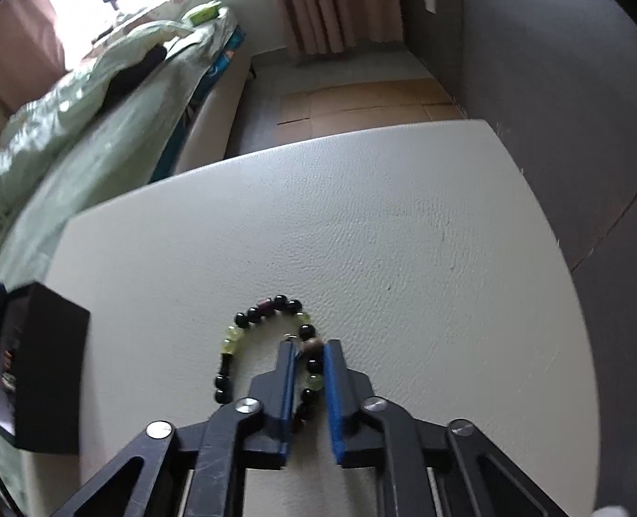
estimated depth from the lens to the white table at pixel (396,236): 14.2cm.
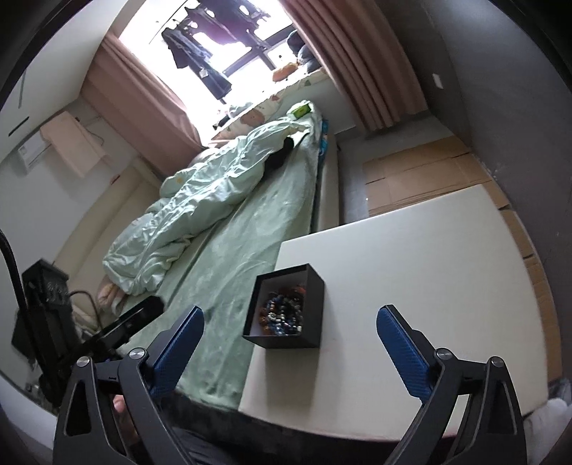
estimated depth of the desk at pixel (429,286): 24.3cm.
